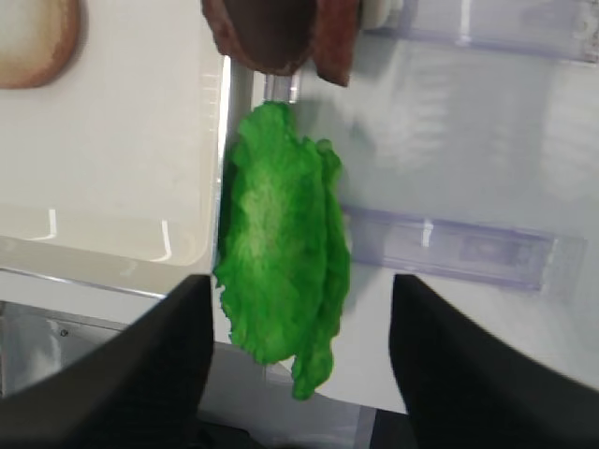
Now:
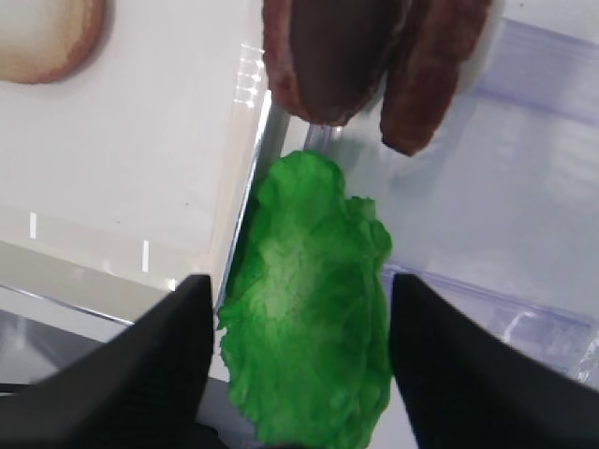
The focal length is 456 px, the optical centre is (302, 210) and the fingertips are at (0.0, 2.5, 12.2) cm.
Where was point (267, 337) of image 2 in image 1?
[255, 276]
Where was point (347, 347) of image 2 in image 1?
[310, 249]
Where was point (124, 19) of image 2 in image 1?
[97, 20]
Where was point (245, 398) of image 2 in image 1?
[245, 335]
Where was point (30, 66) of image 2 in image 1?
[21, 71]
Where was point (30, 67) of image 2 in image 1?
[21, 72]
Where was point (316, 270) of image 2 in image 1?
[282, 199]
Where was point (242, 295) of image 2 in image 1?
[232, 249]
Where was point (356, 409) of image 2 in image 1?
[323, 299]
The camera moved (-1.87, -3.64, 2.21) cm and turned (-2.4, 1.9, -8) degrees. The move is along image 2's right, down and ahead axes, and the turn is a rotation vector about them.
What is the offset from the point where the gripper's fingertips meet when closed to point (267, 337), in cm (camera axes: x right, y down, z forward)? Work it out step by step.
Same point in image 1: (255, 276)
Lens distortion: small
With the camera's turn undone = (255, 276) rotated by (2.4, -1.9, 8) degrees = (233, 249)
Shift in y = 249 - 337 = -88 px
Pixels from centre = 249 - 210 = 39 px
Depth = (focal length · move down - pixels from centre · move ahead) / shift = (456 · (-3.64) - 39 · 2.21) / (-88) = (-1659.84 - 86.19) / (-88) = -1746.03 / (-88) = 19.8 cm
Right of the camera = (x - centre x) · depth / focal length = (267 - 302) · 19.8 / 456 = -1.5 cm
Down from the camera = (y - centre y) · depth / focal length = (337 - 210) · 19.8 / 456 = 5.5 cm
From the fingertips = (right, down, depth) - fingertips = (-1.5, 5.5, 19.8) - (0.0, 2.5, 12.2) = (-1.5, 3.0, 7.6) cm
Between the fingers? no
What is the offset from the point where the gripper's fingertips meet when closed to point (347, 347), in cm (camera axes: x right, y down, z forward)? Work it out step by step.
Same point in image 1: (310, 249)
Lens distortion: small
With the camera's turn undone = (310, 249) rotated by (2.4, -1.9, 8) degrees = (291, 230)
Shift in y = 230 - 347 = -117 px
Pixels from centre = 230 - 210 = 20 px
Depth = (focal length · move down - pixels from centre · move ahead) / shift = (456 · (-3.64) - 20 · 2.21) / (-117) = (-1659.84 - 44.2) / (-117) = -1704.04 / (-117) = 14.6 cm
Right of the camera = (x - centre x) · depth / focal length = (347 - 302) · 14.6 / 456 = 1.4 cm
Down from the camera = (y - centre y) · depth / focal length = (347 - 210) · 14.6 / 456 = 4.4 cm
From the fingertips = (right, down, depth) - fingertips = (1.4, 4.4, 14.6) - (0.0, 2.5, 12.2) = (1.4, 1.9, 2.4) cm
Between the fingers? no
